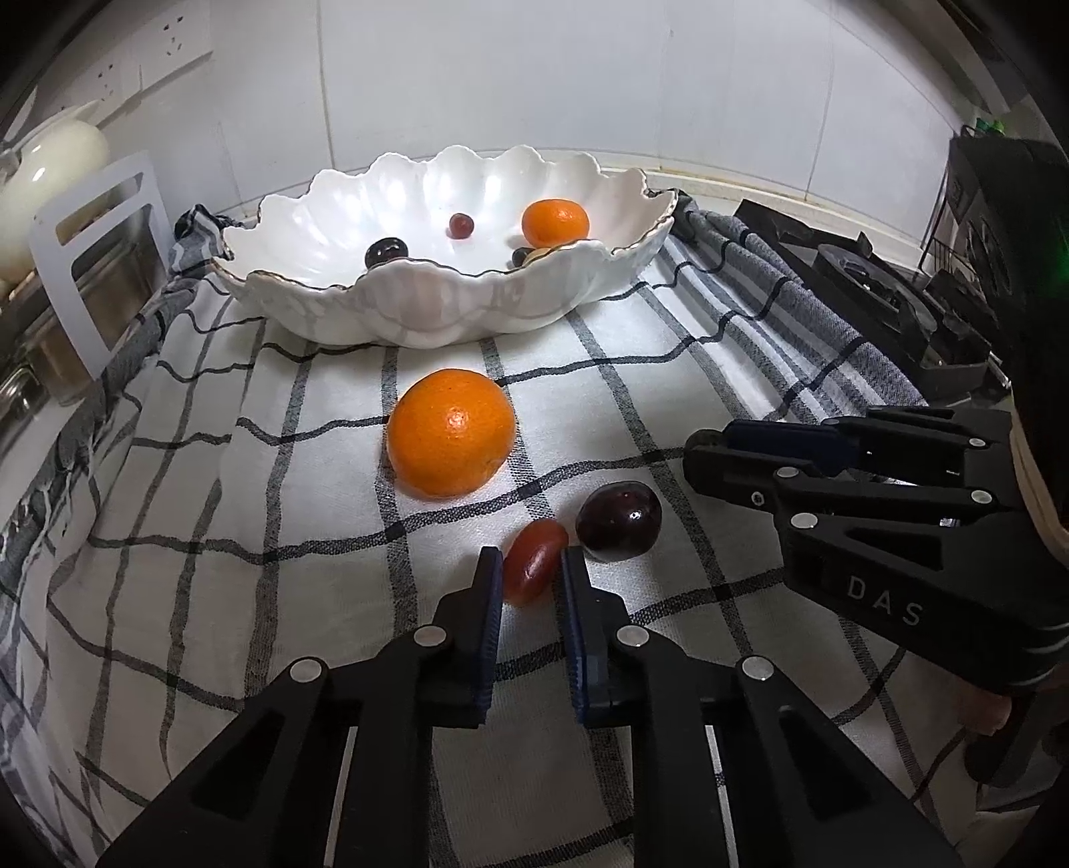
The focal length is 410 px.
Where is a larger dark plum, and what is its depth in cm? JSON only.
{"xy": [618, 521], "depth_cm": 12.2}
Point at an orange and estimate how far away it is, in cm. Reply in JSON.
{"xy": [450, 441], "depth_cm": 12.4}
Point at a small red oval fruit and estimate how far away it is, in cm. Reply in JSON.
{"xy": [534, 557], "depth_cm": 11.9}
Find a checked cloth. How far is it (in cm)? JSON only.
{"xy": [300, 534], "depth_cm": 13.4}
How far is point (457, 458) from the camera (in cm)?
12.6
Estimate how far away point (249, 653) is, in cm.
10.3
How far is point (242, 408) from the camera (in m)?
0.166
